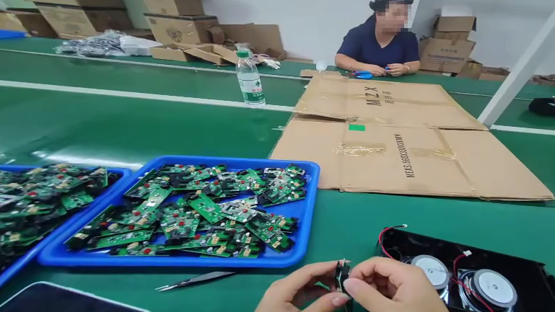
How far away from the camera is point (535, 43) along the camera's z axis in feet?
1.241

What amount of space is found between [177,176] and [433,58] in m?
3.062

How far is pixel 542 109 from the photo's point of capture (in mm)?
695

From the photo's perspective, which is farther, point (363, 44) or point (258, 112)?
point (363, 44)

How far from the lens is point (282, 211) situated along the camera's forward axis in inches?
17.22

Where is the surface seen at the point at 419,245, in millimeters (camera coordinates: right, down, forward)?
(215, 187, 321)

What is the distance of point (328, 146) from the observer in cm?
58.1

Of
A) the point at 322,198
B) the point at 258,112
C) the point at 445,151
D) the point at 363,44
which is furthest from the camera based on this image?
the point at 363,44

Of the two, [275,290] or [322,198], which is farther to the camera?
[322,198]

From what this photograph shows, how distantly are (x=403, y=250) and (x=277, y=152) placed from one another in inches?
14.94

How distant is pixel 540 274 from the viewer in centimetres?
22.2

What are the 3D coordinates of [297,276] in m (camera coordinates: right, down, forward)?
(0.022, 0.152, 0.239)

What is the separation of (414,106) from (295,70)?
2.407ft

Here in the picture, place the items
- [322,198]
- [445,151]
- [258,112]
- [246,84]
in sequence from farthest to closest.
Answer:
[258,112] > [246,84] > [445,151] > [322,198]

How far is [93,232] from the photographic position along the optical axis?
46.5 cm

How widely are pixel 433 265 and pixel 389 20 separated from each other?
1.482m

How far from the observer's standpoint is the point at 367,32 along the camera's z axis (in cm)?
117.3

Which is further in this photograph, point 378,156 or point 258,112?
point 258,112

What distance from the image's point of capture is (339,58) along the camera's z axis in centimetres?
120.8

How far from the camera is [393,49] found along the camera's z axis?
4.039 ft

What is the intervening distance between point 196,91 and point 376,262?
1.758 metres

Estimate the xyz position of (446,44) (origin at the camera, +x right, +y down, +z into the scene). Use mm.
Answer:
(1816, -1660, 1980)

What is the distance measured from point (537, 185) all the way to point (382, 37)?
1.287 meters
